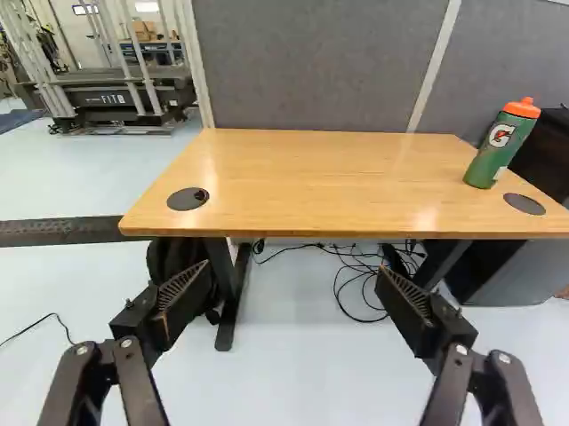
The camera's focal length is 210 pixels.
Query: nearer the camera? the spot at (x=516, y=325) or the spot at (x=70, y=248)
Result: The spot at (x=516, y=325) sits closer.
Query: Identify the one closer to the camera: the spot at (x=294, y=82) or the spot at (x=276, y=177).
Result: The spot at (x=276, y=177) is nearer the lens.
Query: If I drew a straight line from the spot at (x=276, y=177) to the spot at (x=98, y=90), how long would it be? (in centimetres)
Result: About 311.0 cm apart.
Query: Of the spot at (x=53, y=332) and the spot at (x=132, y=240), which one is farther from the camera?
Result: The spot at (x=132, y=240) is further away.
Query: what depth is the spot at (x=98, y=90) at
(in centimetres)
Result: Around 234.6 cm.
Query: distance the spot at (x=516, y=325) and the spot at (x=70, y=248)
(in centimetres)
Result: Estimated: 251.2 cm.
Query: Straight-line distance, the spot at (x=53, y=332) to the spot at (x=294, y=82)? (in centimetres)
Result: Just about 149.9 cm.
